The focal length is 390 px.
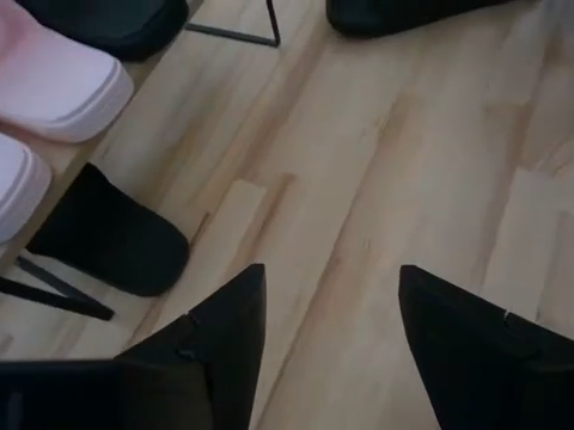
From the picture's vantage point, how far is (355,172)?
16.32 inches

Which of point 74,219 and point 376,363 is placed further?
point 74,219

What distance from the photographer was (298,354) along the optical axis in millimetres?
350

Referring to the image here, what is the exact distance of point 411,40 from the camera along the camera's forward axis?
476mm

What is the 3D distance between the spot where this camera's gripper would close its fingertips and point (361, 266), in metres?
0.270

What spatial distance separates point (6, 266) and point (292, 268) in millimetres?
233

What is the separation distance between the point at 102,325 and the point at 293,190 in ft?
0.802

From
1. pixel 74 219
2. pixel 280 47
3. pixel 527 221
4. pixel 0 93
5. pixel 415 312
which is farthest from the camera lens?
pixel 280 47

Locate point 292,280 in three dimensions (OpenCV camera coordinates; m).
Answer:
(0.005, 0.064, 0.380)

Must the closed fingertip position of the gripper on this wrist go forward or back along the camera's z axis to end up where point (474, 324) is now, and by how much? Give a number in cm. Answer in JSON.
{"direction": "back", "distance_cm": 4.0}

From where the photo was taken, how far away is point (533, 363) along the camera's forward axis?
5.6cm

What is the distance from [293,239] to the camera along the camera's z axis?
39.7 centimetres

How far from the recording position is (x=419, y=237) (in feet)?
1.217

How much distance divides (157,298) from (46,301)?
10.3 cm

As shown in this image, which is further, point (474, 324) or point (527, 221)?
point (527, 221)

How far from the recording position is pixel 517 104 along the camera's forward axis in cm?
40.8

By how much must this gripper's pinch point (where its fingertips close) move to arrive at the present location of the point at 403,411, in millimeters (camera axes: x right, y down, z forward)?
(83, 143, 205)

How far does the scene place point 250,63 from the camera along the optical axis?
1.683 ft

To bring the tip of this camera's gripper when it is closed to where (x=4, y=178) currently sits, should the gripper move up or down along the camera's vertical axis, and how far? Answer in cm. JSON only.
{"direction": "up", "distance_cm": 4.5}

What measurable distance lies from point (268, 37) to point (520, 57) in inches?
12.34

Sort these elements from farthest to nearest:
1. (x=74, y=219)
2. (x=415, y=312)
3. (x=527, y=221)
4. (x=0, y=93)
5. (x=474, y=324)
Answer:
(x=74, y=219), (x=527, y=221), (x=0, y=93), (x=415, y=312), (x=474, y=324)

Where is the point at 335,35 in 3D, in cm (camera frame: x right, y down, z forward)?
(6.3, -23.5, 50.5)

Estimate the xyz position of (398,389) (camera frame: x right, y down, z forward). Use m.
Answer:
(0.094, 0.148, 0.321)

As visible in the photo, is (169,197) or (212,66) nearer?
(169,197)

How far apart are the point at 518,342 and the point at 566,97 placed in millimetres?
450

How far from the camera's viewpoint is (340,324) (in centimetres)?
35.3

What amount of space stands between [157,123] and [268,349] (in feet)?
1.048
